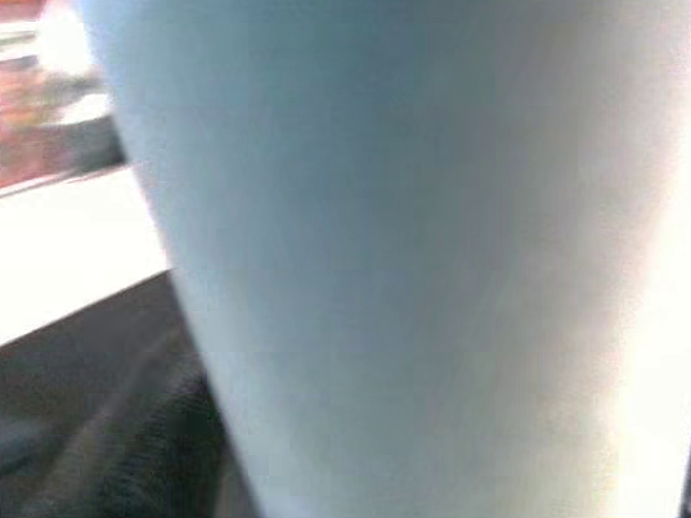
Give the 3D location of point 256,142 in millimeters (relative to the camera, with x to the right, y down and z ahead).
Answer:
(-9, -11, 49)

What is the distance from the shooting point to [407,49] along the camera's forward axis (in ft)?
0.144

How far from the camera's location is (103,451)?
0.061 m

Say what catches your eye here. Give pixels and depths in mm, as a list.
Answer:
- leg (434, 237): 50 mm

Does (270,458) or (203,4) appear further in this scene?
(270,458)

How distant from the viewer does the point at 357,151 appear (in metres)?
0.048

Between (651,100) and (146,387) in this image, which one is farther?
(146,387)

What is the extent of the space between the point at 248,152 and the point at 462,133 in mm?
20

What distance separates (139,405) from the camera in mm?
65

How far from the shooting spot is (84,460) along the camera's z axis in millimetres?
60

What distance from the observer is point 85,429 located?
6.4 cm

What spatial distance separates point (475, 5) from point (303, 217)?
24 mm

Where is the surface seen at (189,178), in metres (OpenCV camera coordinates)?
(-0.017, -0.009, 0.055)

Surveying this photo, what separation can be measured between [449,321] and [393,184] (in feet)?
0.051

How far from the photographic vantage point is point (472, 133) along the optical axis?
47 millimetres

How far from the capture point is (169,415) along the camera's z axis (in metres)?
0.065

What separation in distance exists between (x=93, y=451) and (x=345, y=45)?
53 mm

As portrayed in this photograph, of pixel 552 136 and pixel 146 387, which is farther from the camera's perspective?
pixel 146 387
